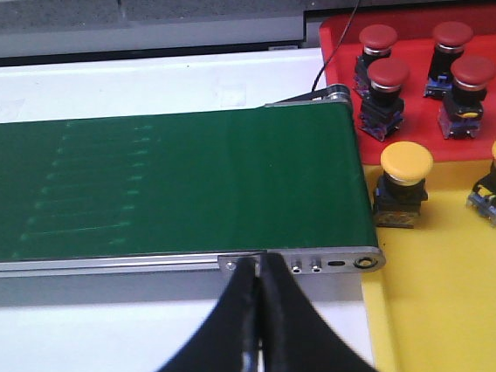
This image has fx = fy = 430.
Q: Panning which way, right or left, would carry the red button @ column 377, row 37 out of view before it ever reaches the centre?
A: left
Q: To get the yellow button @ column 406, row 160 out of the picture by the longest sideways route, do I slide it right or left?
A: left
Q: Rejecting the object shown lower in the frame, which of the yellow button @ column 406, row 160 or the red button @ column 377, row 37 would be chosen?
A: the red button
